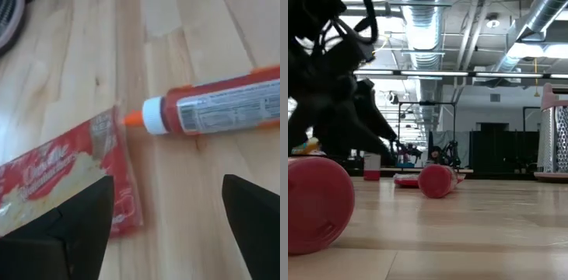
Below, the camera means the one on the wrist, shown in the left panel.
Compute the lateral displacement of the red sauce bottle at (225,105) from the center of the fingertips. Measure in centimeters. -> 4 cm to the right
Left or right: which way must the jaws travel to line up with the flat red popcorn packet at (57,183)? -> left
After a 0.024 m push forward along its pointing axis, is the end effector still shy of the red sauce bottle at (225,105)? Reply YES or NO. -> YES
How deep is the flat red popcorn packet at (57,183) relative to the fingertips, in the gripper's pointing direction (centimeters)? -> 8 cm
